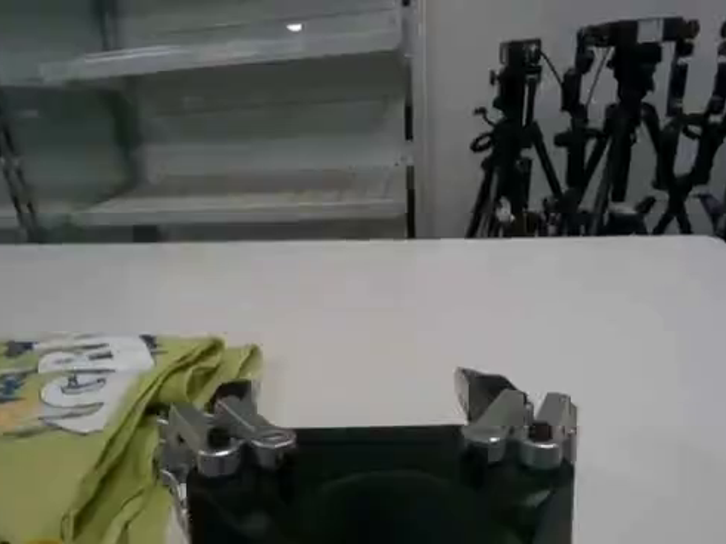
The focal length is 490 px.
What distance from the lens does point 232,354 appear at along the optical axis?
0.40 meters

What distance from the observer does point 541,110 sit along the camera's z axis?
1.43 m

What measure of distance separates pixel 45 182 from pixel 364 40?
878mm

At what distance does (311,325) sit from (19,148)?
109.0 cm

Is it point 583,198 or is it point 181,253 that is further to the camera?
point 583,198

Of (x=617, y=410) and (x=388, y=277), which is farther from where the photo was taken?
(x=388, y=277)

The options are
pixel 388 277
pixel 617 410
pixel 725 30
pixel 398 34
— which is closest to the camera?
pixel 617 410

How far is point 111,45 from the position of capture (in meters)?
1.48

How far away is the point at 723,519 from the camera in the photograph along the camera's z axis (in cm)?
25.4

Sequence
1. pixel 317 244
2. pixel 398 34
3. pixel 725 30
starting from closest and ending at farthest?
pixel 317 244 → pixel 398 34 → pixel 725 30

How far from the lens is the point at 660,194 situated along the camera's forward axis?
1293 millimetres

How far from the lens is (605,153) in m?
1.22

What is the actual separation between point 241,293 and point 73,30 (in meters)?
1.22

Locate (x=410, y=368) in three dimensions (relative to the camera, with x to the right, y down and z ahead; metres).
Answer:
(0.039, 0.080, 0.403)

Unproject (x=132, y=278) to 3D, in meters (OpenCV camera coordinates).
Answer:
(-0.306, 0.009, 0.640)

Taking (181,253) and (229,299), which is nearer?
(229,299)

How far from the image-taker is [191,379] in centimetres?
35.8

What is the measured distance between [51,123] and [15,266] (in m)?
0.71

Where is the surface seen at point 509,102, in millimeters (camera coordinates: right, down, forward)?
(344, -397, 1164)

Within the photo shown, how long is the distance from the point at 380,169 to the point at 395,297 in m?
1.00

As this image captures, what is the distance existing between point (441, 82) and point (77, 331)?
1.23m

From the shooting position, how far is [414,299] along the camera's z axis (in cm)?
52.3

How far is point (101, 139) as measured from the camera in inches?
56.61
